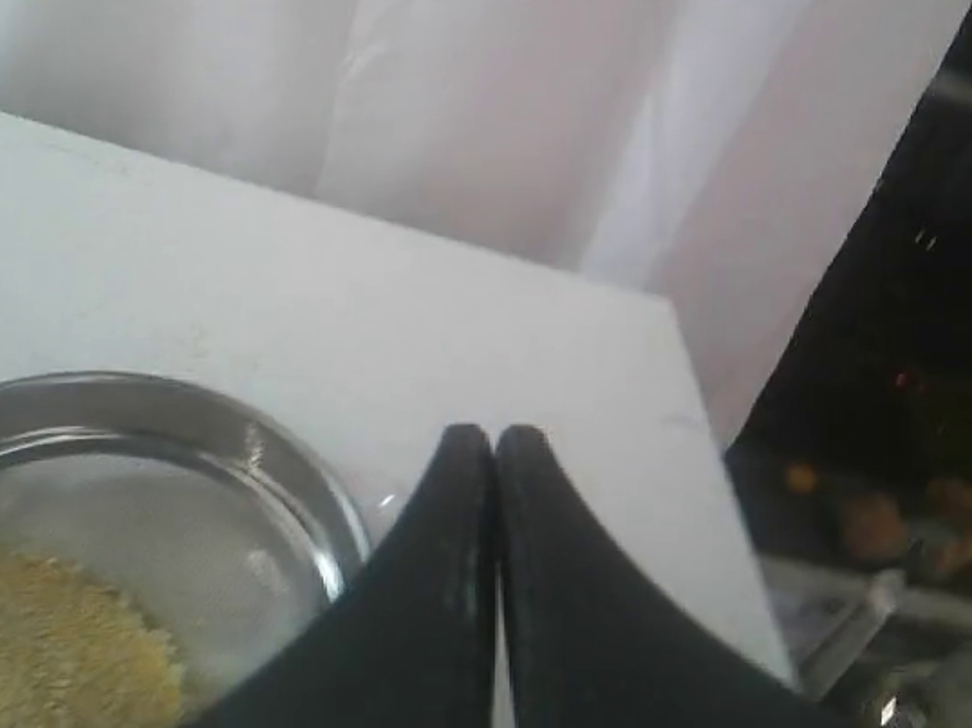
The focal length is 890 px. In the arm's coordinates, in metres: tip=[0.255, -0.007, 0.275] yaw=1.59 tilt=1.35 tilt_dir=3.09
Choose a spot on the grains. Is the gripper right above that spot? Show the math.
Grains: at (29, 647)
Going straight down, the gripper lands: below the image
Offset right in the image ≈ -0.090 m
Offset up in the image ≈ 0.116 m
Image right, in the arm's axes = (cos(yaw), sin(yaw)) = (cos(1.59), sin(1.59)) = (-0.019, 1.000)
Image up, in the arm's axes = (-sin(yaw), cos(yaw)) = (-1.000, -0.019)
Move = offset right × image right + offset up × image up = -0.090 × (-0.019, 1.000) + 0.116 × (-1.000, -0.019) = (-0.114, -0.092) m
New position = tip + move = (0.255, -0.007) + (-0.114, -0.092) = (0.141, -0.099) m
Distance to move = √((-0.114)² + (-0.092)²) = 0.146 m
Lined up (within 0.02 m)? 0.146 ≥ 0.02, so no
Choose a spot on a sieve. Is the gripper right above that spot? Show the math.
Sieve: at (176, 439)
Going straight down, the gripper lands: below the image
Offset right in the image ≈ -0.069 m
Offset up in the image ≈ 0.232 m
Image right, in the arm's axes = (cos(yaw), sin(yaw)) = (cos(1.59), sin(1.59)) = (-0.019, 1.000)
Image up, in the arm's axes = (-sin(yaw), cos(yaw)) = (-1.000, -0.019)
Move = offset right × image right + offset up × image up = -0.069 × (-0.019, 1.000) + 0.232 × (-1.000, -0.019) = (-0.231, -0.073) m
New position = tip + move = (0.255, -0.007) + (-0.231, -0.073) = (0.024, -0.080) m
Distance to move = √((-0.231)² + (-0.073)²) = 0.242 m
Lined up (within 0.02 m)? 0.242 ≥ 0.02, so no
